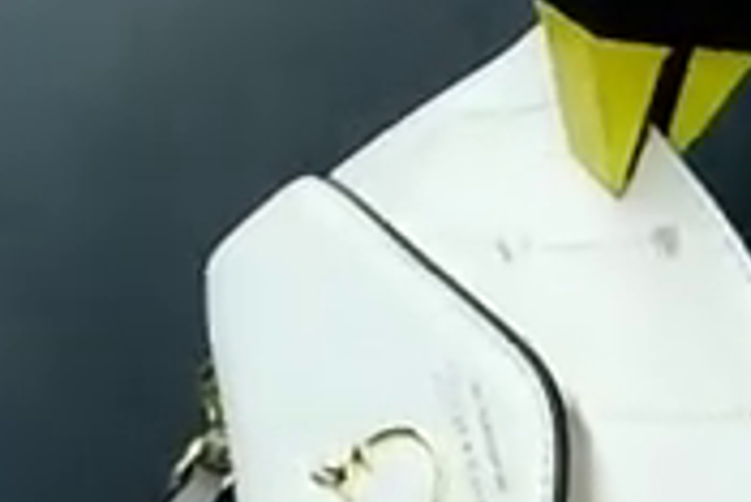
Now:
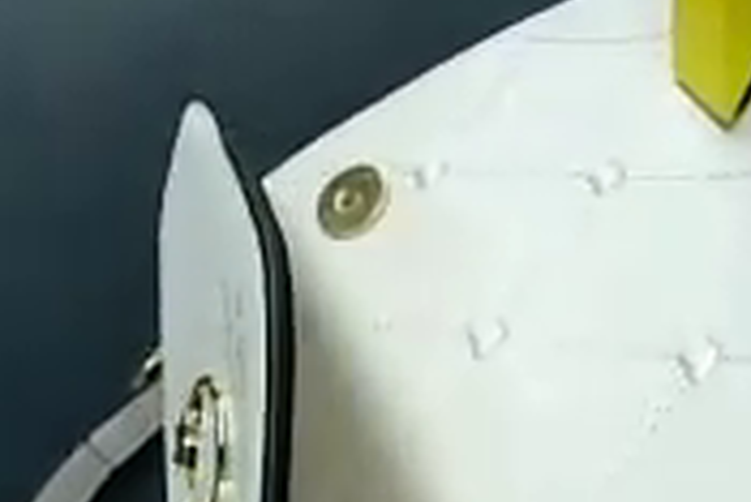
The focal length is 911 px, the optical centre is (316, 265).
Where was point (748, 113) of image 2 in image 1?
[634, 182]
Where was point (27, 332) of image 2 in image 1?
[61, 426]
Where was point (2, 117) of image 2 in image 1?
out of view
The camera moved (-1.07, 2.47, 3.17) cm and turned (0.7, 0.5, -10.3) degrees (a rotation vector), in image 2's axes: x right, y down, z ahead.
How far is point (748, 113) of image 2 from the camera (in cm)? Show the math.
Same point in image 1: (634, 182)
Lens distortion: too large to triangulate
Depth by eye ≈ 16.0 cm
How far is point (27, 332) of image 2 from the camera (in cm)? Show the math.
Same point in image 1: (61, 426)
Lens distortion: too large to triangulate
Depth by eye ≈ 31.2 cm
